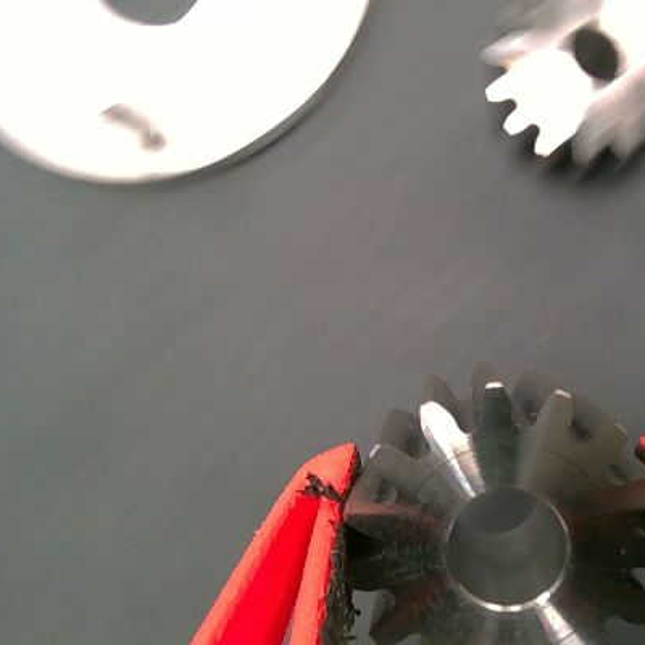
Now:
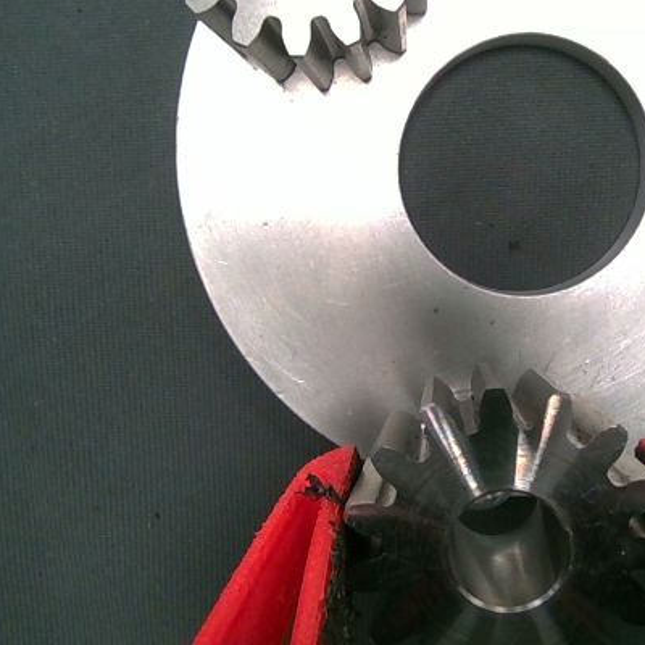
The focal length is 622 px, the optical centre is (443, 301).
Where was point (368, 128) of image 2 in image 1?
out of view
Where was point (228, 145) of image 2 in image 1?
out of view
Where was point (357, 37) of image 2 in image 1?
out of view
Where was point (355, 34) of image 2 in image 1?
out of view
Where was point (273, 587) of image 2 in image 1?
on the gripper
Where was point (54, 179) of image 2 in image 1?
out of view
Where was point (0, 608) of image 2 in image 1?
out of view
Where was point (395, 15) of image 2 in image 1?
out of view
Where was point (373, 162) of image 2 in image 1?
out of view
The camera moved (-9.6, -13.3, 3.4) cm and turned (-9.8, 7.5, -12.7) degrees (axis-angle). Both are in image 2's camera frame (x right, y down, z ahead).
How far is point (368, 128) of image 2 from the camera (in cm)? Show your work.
In image 1: out of view, so can't triangulate
Depth by eye ≈ 11.8 cm
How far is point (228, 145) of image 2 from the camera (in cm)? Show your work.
In image 1: out of view, so can't triangulate
Depth by eye ≈ 11.6 cm
